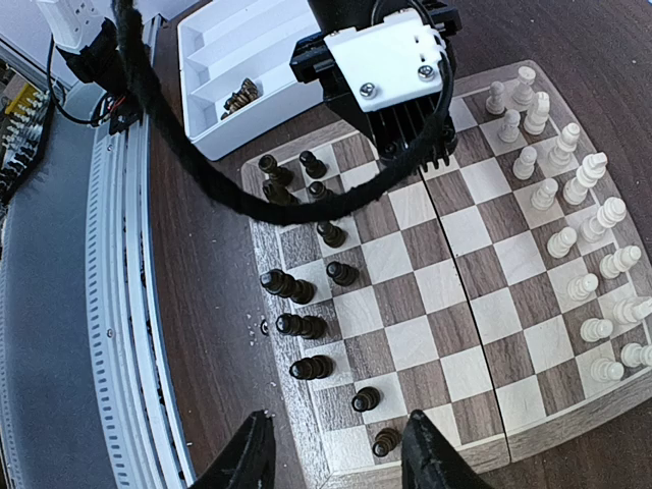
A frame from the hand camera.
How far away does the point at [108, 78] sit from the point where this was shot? 0.411 m.
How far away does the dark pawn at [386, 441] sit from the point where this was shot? 0.189 m.
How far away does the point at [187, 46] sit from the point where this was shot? 0.399 m.
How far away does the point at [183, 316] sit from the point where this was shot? 0.308 m.
